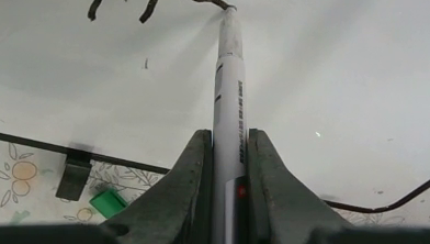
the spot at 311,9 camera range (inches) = 7.2
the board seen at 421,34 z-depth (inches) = 7.5
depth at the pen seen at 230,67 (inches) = 6.1
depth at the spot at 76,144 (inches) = 10.2
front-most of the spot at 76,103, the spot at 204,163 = spot at 204,163
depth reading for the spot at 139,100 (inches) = 9.0
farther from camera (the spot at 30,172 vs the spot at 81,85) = spot at 30,172
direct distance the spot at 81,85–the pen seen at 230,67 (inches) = 3.7
